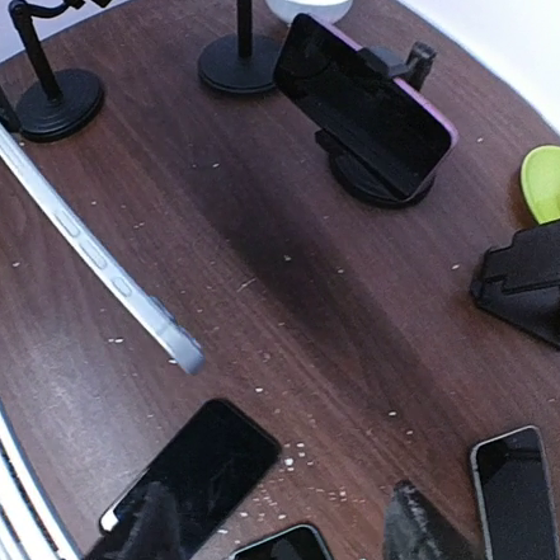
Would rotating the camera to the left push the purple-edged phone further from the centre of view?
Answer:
yes
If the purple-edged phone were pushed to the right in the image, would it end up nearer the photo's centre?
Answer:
no
